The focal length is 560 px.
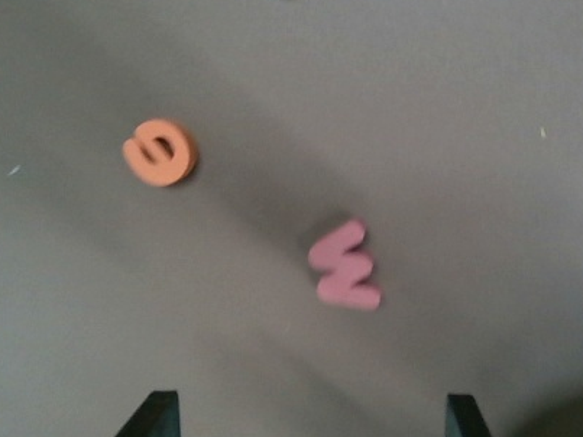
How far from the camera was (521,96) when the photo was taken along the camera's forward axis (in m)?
0.20

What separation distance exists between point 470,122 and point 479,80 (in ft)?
0.05

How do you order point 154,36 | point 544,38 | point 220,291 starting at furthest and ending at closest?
point 220,291 > point 154,36 > point 544,38

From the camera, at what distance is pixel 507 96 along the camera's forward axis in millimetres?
197

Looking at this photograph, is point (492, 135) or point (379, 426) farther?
point (379, 426)

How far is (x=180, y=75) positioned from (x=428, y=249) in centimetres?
11.9

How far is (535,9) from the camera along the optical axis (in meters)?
0.19

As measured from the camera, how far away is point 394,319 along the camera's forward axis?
23.0 cm

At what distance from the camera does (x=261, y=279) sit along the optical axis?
23.8 cm

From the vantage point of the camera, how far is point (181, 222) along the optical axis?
0.24 meters

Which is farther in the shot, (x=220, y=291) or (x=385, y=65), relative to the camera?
(x=220, y=291)

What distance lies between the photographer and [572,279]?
20.8 cm

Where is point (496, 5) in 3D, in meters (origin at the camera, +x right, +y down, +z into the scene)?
(0.073, -0.076, 0.190)

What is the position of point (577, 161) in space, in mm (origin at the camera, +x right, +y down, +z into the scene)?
(106, -21, 197)

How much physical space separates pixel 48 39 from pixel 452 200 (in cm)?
17.1

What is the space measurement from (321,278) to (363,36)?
3.77 inches

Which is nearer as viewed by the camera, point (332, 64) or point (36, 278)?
point (332, 64)

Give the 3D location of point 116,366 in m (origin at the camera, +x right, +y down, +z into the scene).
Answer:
(-0.079, 0.068, 0.266)

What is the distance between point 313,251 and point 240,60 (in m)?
0.08

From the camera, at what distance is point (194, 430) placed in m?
0.27

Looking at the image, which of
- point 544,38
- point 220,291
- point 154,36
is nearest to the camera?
point 544,38

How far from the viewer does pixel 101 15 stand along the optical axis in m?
0.22

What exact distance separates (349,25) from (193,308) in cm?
13.5
